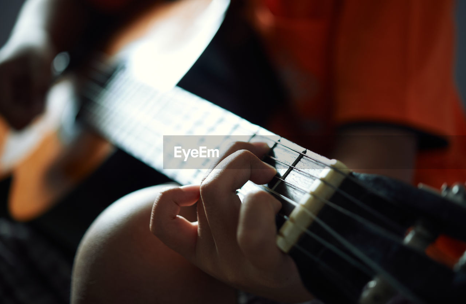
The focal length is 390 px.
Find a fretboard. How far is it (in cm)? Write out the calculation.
Position in the image: (182, 117)
Endpoints: (87, 102), (322, 166)
Apparent size = √((322 - 87)² + (166 - 102)²) = 244 px
Actual size ≈ 18.0 cm
Depth = focal length · actual size / apparent size = 390 · 18.0 / 244 = 28.8 cm
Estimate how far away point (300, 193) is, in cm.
17.3
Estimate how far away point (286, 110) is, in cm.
38.6
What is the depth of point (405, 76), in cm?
29.8
